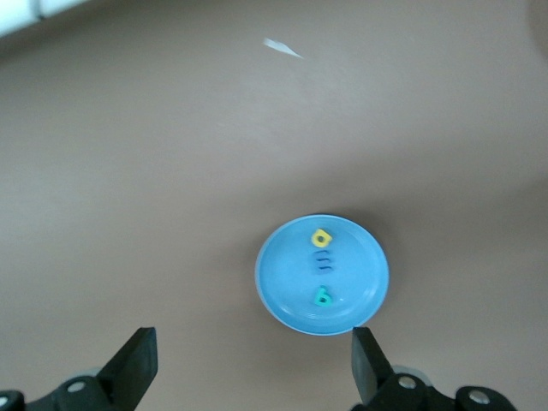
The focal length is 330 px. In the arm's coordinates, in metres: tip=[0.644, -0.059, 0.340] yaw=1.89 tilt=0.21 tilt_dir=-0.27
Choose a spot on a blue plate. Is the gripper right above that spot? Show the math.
Blue plate: at (322, 267)
Spot straight below the gripper: (296, 191)
Offset right in the image ~ 0.041 m
Offset up in the image ~ -0.118 m
Image right, in the arm's axes = (cos(yaw), sin(yaw)) = (cos(1.89), sin(1.89)) = (-0.314, 0.949)
Image up, in the arm's axes = (-sin(yaw), cos(yaw)) = (-0.949, -0.314)
Move = offset right * image right + offset up * image up = 0.041 * (-0.314, 0.949) + (-0.118) * (-0.949, -0.314) = (0.099, 0.076) m
New position = tip + move = (0.644, -0.059) + (0.099, 0.076) = (0.743, 0.017) m
Distance to move = sqrt(0.099**2 + 0.076**2) = 0.125 m
Lined up (within 0.02 m)? 0.125 >= 0.02, so no
